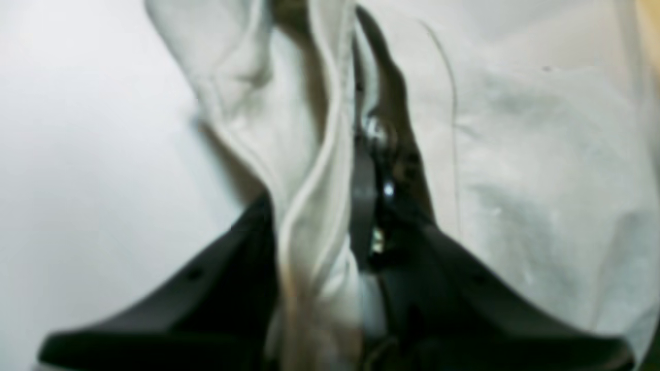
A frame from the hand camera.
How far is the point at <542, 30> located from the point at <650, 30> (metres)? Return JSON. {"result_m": 0.149}
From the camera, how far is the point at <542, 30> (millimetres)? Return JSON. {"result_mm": 166}
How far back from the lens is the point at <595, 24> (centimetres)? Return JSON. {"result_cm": 18.7}
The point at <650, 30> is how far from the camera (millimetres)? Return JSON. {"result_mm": 222}
